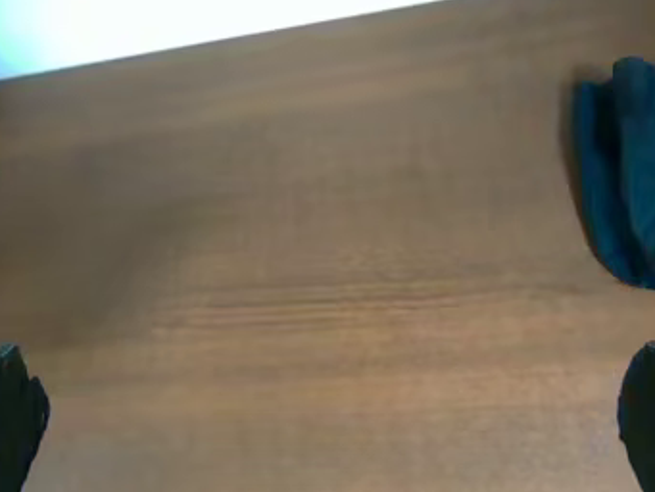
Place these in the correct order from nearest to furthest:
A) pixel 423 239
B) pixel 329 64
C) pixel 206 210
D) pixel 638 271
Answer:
pixel 638 271 → pixel 423 239 → pixel 206 210 → pixel 329 64

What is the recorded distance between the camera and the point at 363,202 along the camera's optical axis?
2.222 feet

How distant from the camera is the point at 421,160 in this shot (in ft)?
2.253

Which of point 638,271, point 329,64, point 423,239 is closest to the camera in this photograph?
point 638,271

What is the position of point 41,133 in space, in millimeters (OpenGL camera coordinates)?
(-385, 152, -833)

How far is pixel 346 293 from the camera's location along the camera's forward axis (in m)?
0.631

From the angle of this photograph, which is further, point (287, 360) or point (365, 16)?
point (365, 16)

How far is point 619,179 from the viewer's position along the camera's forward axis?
0.575 m

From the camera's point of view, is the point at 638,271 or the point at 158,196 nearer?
the point at 638,271

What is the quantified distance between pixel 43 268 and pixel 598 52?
690mm

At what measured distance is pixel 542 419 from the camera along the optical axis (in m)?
0.538

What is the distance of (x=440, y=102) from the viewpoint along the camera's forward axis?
0.718m

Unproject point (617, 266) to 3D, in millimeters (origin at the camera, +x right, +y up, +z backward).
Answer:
(268, -18, -575)

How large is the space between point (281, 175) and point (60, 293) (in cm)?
28.2

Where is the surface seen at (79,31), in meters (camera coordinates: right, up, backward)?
(-0.334, 0.289, -0.827)

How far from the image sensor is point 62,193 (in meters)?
0.774

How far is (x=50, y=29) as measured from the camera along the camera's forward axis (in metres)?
0.823

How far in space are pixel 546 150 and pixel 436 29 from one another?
8.87 inches

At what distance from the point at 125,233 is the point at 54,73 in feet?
1.062

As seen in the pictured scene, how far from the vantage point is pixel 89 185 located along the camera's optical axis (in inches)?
30.32

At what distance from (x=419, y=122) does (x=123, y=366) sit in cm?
41.7

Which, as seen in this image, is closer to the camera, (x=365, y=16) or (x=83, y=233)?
(x=83, y=233)

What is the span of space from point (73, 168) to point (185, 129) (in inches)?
5.98
